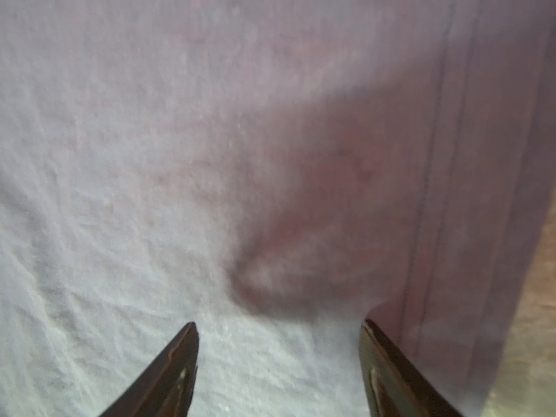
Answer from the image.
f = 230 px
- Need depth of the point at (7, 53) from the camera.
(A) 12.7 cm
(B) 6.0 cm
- (A)
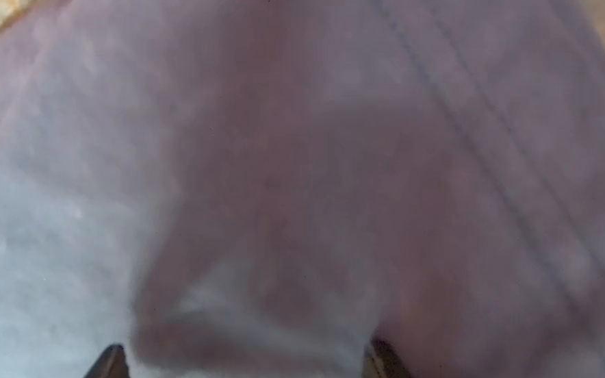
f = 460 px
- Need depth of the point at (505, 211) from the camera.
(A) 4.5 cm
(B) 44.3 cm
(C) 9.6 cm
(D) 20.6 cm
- (C)
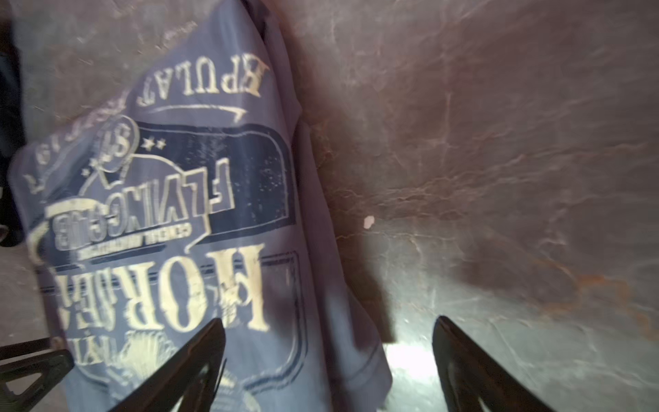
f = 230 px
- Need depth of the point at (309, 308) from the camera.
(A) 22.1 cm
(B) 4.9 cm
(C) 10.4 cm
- (C)
